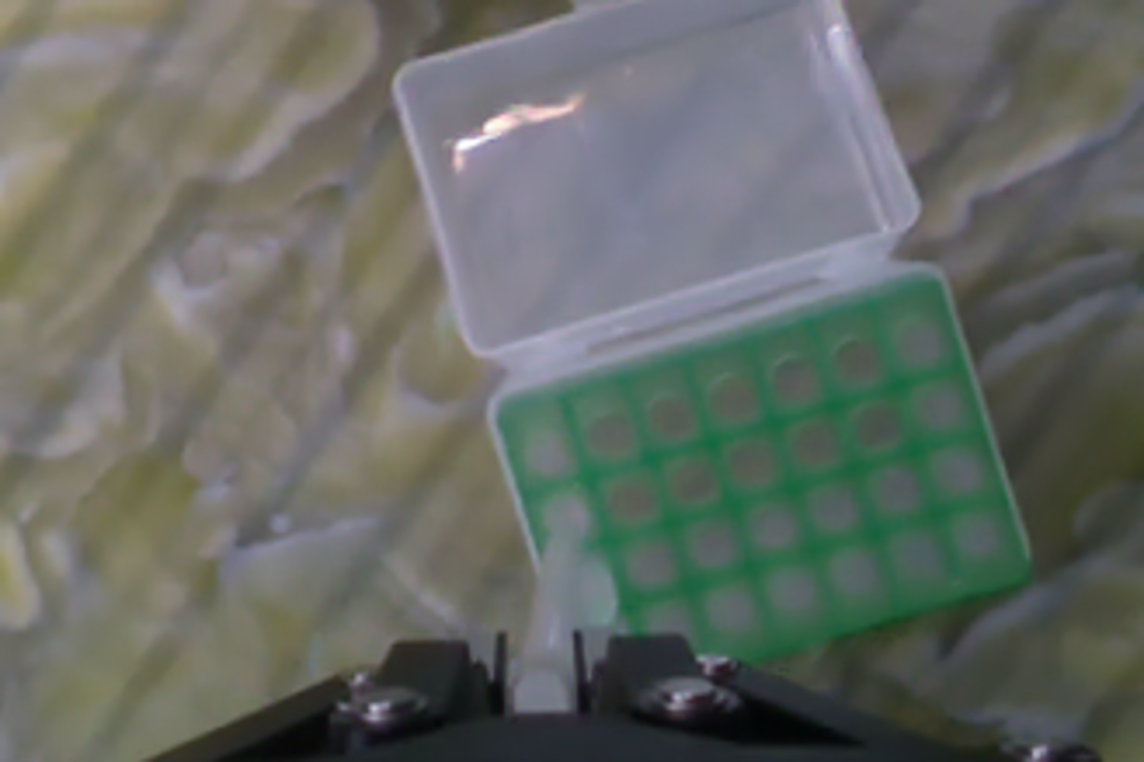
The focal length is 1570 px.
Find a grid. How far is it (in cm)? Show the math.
Location: (770, 467)
Opposite edges: (585, 545), (985, 424)
Span in the image = √((985 - 585)² + (545 - 424)²) = 418 px
Physical span ≈ 10.7 cm
Distance from the camera = focal length × physical span / span in the image = 1570 × 10.7 / 418 = 40.2 cm
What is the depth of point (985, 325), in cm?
53.4
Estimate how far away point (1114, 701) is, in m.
0.54
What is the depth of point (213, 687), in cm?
54.8
